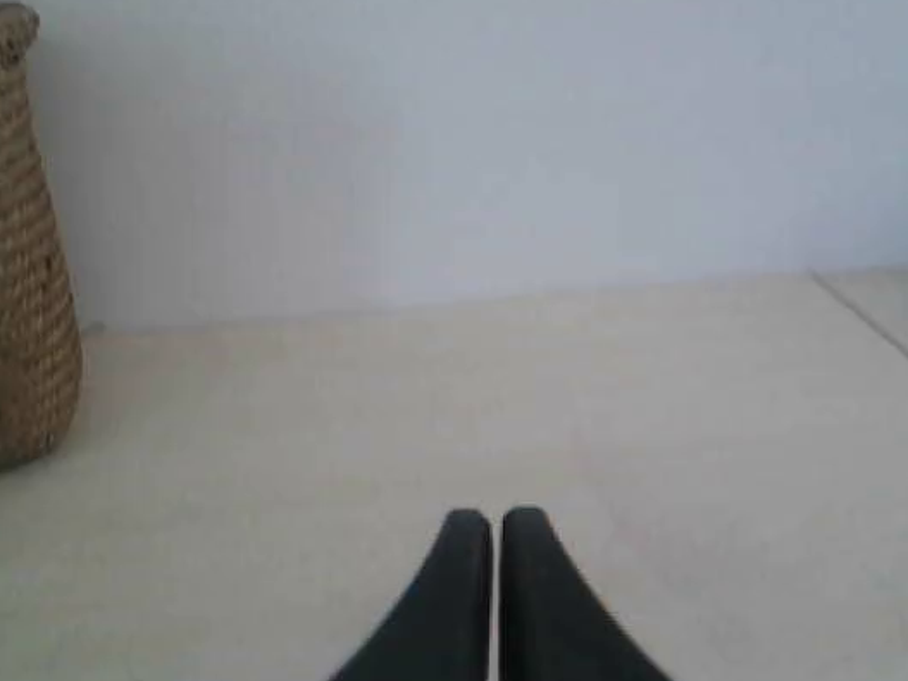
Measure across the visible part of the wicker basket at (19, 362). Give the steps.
Physical size ≈ 25.7 cm
Edges: (18, 6), (18, 462)
Size in the image = 462 − 6 = 456 px
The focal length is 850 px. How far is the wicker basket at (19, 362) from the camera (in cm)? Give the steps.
Distance = focal length × physical size / size in the image = 850 × 25.7 / 456 = 47.9 cm
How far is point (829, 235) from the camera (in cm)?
70.9
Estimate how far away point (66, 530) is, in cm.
45.5
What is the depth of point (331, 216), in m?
0.644
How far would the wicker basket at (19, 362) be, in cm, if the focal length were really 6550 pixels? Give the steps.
Distance = focal length × physical size / size in the image = 6550 × 25.7 / 456 = 369.2 cm
